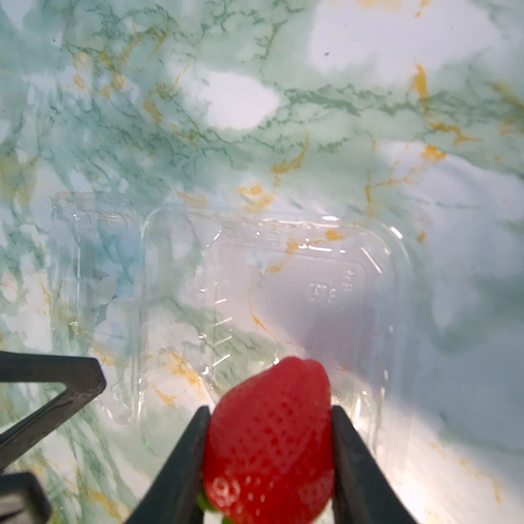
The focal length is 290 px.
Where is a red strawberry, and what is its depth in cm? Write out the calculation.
Location: (270, 445)
Edges: (206, 440), (332, 440)
Size in pixels = 332 - 206 = 126 px
Actual size ~ 3.5 cm
Depth = focal length * actual size / size in pixels = 290 * 3.5 / 126 = 8.1 cm
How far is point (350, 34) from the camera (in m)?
0.105
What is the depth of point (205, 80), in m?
0.135
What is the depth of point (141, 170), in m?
0.158
